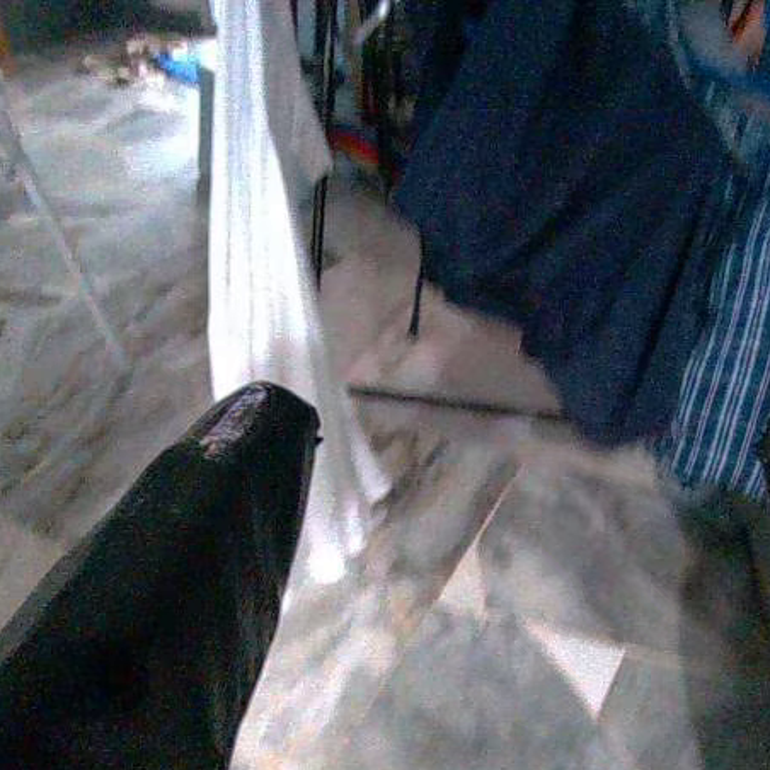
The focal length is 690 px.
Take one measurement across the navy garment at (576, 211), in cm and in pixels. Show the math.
True size ~ 25.5 cm
Opposite edges: (409, 162), (718, 253)
Size in the image = sqrt((718 - 409)**2 + (253 - 162)**2) = 322 px
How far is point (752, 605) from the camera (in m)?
0.992
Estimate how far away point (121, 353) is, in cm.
118.3
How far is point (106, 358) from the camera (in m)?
1.235
